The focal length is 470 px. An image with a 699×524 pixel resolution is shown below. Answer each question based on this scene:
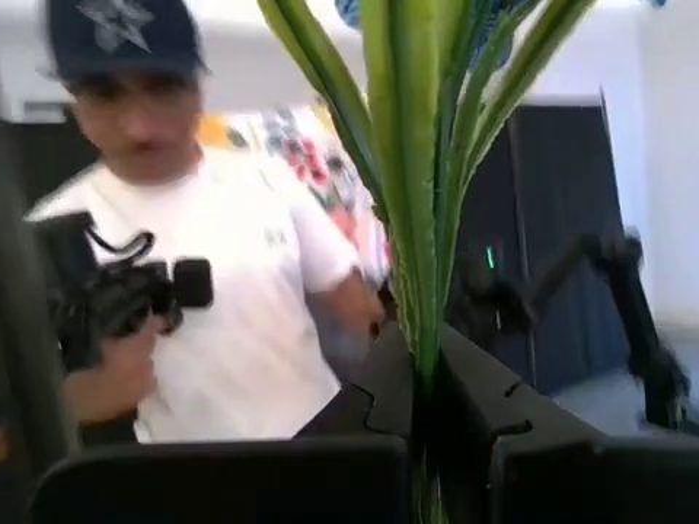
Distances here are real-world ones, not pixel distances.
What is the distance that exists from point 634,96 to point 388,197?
3.50m

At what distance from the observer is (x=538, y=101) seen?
2.43 m

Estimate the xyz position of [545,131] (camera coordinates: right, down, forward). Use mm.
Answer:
(1044, -694, 2439)

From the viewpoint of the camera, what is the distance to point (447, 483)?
8.3cm

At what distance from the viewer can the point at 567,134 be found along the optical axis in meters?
2.52

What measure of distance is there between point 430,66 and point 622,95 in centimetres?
342.0

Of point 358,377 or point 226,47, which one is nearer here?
point 358,377

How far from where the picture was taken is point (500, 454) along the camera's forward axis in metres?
0.06

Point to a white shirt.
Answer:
(249, 291)

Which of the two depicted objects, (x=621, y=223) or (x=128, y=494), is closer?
(x=128, y=494)

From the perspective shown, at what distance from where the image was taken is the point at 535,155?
2418 millimetres

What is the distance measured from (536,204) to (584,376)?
3.731 feet

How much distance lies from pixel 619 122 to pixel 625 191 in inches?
17.09

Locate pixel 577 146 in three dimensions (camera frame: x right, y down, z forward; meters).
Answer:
(1.281, -0.650, 2.560)

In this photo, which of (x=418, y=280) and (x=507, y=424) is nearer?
(x=507, y=424)

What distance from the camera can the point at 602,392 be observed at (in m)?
2.72

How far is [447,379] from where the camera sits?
0.08 metres

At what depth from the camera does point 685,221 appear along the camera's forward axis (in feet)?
9.81
